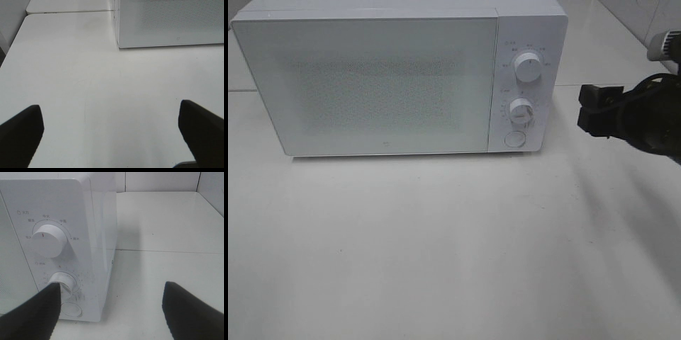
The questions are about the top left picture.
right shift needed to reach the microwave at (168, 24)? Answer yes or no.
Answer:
yes
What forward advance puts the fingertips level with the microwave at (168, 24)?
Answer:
15.4in from the fingertips.
